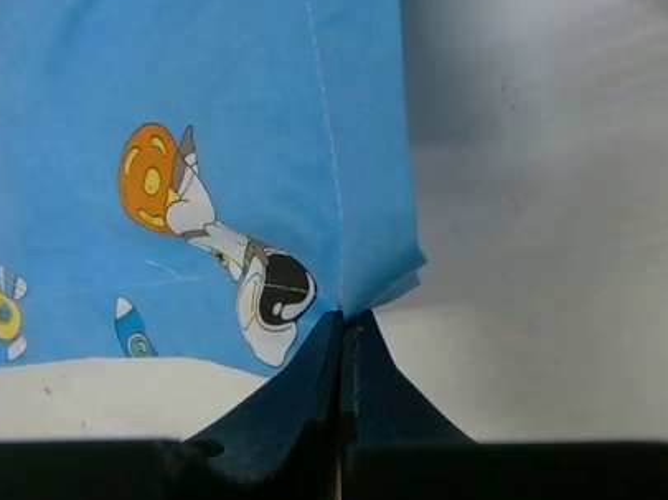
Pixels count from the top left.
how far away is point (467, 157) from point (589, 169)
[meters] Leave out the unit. 0.033
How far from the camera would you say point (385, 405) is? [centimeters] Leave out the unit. 9.0
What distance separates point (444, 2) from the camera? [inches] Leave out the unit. 6.4
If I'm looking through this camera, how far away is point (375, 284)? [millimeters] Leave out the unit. 153
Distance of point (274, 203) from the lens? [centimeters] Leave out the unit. 20.4
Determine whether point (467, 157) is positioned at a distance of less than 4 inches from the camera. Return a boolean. False
